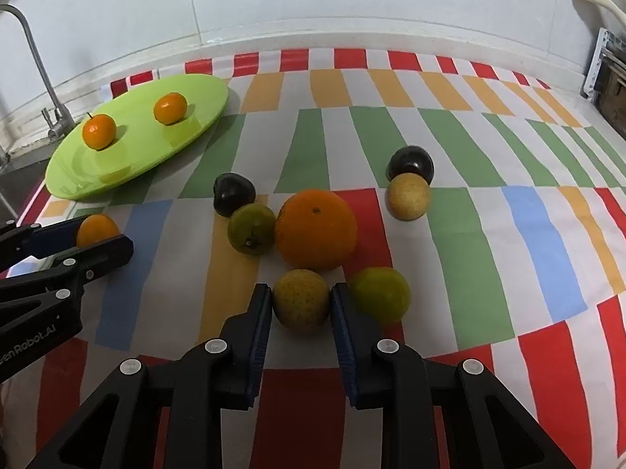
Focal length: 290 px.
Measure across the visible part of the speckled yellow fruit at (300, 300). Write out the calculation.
Physical span ≈ 2.8 cm
Edges: (300, 269), (300, 335)
Span in pixels = 335 - 269 = 66 px
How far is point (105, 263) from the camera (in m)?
0.12
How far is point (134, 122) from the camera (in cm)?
27.6
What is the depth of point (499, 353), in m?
0.10
